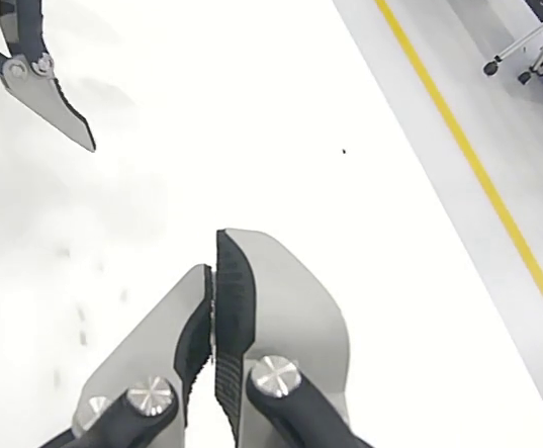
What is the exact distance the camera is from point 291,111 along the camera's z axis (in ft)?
1.37

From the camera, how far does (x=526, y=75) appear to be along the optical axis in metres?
2.97

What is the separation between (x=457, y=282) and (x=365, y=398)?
15.4cm

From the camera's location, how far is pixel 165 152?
32.5cm

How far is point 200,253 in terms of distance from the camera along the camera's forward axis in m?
0.30

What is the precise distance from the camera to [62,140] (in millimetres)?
287

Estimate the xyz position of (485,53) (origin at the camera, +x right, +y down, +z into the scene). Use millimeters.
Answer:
(1207, -952, 2925)

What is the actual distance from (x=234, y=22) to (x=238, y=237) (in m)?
0.37

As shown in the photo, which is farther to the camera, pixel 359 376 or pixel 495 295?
pixel 495 295

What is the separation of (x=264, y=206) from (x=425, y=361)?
157 millimetres

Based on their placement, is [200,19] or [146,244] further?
[200,19]

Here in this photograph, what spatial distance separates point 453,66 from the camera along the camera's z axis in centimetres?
261.5

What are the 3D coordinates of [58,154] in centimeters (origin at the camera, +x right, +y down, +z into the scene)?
(-12.5, -4.4, 28.1)

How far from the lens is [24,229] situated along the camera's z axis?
0.24 m

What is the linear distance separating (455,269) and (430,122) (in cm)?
190.5

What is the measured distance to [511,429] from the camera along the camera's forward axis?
362mm

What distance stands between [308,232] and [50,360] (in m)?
0.20

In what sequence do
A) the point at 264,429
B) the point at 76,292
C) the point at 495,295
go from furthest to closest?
the point at 495,295, the point at 76,292, the point at 264,429

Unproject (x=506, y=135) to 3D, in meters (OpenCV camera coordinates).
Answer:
(1.140, -0.426, 2.517)

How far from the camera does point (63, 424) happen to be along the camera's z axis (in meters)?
0.20

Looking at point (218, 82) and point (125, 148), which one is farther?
point (218, 82)

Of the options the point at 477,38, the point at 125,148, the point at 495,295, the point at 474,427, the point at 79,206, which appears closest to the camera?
the point at 79,206

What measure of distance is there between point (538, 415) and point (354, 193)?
0.22 meters
